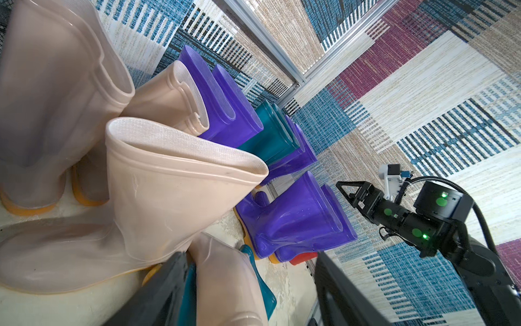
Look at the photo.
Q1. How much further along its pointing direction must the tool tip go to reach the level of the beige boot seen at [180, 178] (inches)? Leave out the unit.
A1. 3.2

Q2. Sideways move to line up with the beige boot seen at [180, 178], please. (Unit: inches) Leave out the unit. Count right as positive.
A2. -2.6

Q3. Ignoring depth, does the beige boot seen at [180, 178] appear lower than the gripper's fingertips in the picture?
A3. no

